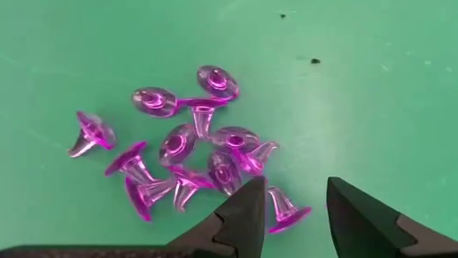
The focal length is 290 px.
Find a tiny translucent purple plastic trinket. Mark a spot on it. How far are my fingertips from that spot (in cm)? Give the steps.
Where the fingertips would meet: at (297, 189), depth ≈ 10.9 cm
Tiny translucent purple plastic trinket: at (95, 134), depth ≈ 14.0 cm
Ahead = object depth - fingertip depth = 14.0 - 10.9 = 3.1 cm
Right of the fingertips ≈ -9.6 cm
Down from the fingertips ≈ -2.1 cm
Straight-line distance = sqrt(ahead^2 + right^2 + down^2) = sqrt(3.1^2 + (-9.6)^2 + (-2.1)^2) = 10.3 cm
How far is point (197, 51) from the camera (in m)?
0.155
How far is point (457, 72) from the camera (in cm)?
17.0
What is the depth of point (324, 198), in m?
0.154
